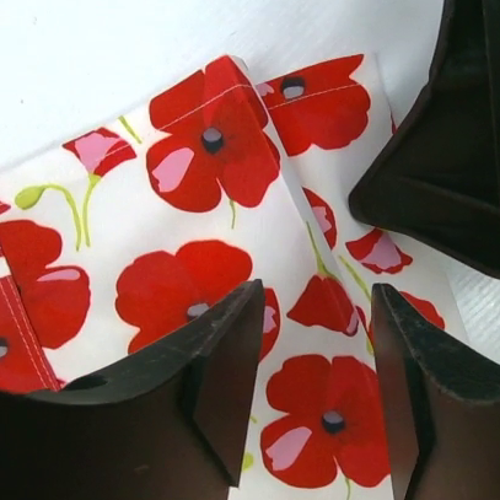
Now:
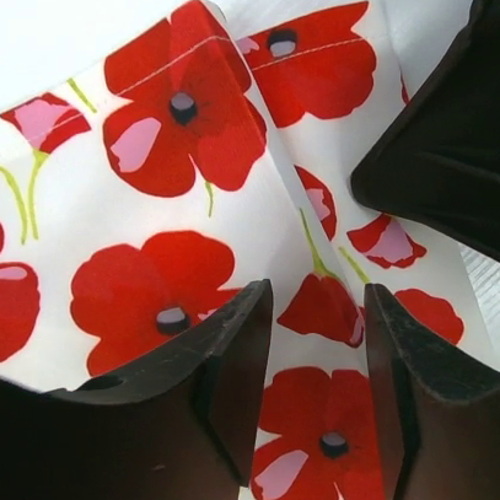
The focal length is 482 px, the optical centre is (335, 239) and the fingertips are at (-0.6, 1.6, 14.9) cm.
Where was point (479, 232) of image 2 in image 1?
[449, 240]
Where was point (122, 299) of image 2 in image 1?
[158, 296]
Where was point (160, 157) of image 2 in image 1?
[192, 180]
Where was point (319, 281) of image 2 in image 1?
[322, 281]
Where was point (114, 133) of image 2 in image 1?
[155, 160]
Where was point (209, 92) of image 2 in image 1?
[234, 128]
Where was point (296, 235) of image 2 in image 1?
[303, 243]
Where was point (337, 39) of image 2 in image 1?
[338, 85]
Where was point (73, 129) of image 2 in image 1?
[121, 157]
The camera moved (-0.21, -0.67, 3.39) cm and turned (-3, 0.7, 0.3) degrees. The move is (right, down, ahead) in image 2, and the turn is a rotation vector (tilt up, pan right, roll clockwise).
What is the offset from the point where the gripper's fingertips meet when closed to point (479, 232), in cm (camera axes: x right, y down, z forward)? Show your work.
Same point in image 1: (449, 240)
Lens distortion: small
Corrected for the turn = (449, 240) rotated by (3, -0.7, -0.3) degrees = (443, 214)
Parallax in x = 443 - 479 = -36 px
Pixels from centre = 443 - 335 = 108 px
Depth = (focal length * move right - pixels from centre * move ahead) / parallax = (482 * (-0.21) - 108 * 3.39) / (-36) = (-101.22 - 366.12) / (-36) = -467.34 / (-36) = 13.0 cm
Right of the camera = (x - centre x) * depth / focal length = (479 - 335) * 13.0 / 482 = 3.9 cm
Down from the camera = (y - centre y) * depth / focal length = (232 - 239) * 13.0 / 482 = -0.2 cm
Offset = (right, down, depth) - fingertips = (3.9, -0.2, 13.0) - (-0.6, 1.6, 14.9) = (4.5, -1.8, -1.9) cm
If I closed now, would that point be between the fingertips? no
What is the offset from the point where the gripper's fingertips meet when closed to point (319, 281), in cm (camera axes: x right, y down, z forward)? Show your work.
Same point in image 1: (322, 281)
Lens distortion: small
Corrected for the turn = (322, 281) rotated by (3, -0.7, -0.3) degrees = (316, 256)
Parallax in y = 256 - 281 = -25 px
Pixels from centre = 256 - 239 = 17 px
Depth = (focal length * move down - pixels from centre * move ahead) / parallax = (482 * (-0.67) - 17 * 3.39) / (-25) = (-322.94 - 57.63) / (-25) = -380.57 / (-25) = 15.2 cm
Right of the camera = (x - centre x) * depth / focal length = (319 - 335) * 15.2 / 482 = -0.5 cm
Down from the camera = (y - centre y) * depth / focal length = (281 - 239) * 15.2 / 482 = 1.3 cm
Offset = (right, down, depth) - fingertips = (-0.5, 1.3, 15.2) - (-0.6, 1.6, 14.9) = (0.1, -0.3, 0.3) cm
If I closed now, would that point be between the fingertips? yes
